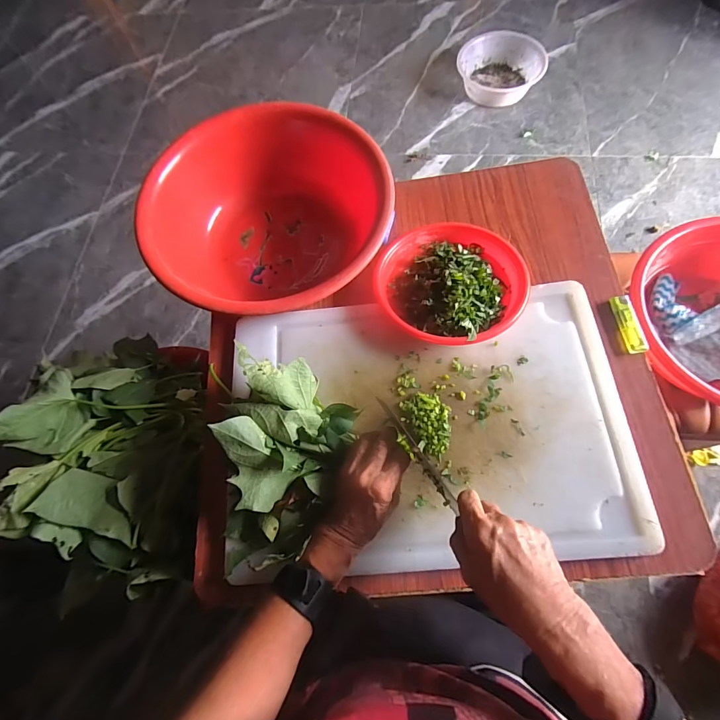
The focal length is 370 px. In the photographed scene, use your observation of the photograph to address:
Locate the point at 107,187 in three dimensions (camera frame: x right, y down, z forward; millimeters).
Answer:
(-786, -537, 1158)

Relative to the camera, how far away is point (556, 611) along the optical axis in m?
0.271

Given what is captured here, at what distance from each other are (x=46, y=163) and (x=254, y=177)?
3.553 feet

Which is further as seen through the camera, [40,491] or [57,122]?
[57,122]

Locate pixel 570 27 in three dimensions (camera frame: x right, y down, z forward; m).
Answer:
(0.750, -1.188, 1.329)

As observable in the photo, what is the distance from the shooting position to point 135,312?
3.273 feet

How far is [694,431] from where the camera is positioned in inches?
22.74

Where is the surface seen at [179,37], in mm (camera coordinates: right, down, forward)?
(-682, -1216, 1403)

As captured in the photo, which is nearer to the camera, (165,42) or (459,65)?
(459,65)

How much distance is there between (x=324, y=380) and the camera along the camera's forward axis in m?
0.485

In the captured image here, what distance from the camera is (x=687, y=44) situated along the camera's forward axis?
1.274 meters

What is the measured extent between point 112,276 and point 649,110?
1.729 m

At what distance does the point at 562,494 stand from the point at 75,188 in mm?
1493

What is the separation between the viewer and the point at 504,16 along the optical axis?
4.434 feet

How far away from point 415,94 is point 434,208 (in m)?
0.976

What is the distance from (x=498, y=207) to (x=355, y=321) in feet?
0.948

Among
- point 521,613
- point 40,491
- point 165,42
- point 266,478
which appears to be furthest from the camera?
point 165,42

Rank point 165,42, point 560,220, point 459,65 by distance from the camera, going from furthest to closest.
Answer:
1. point 165,42
2. point 459,65
3. point 560,220

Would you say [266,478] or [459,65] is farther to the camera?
[459,65]

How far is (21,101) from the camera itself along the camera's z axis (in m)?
1.271

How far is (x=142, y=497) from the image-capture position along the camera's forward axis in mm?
484

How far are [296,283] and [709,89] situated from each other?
1601 mm

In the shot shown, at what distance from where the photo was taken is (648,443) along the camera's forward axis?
44.4cm
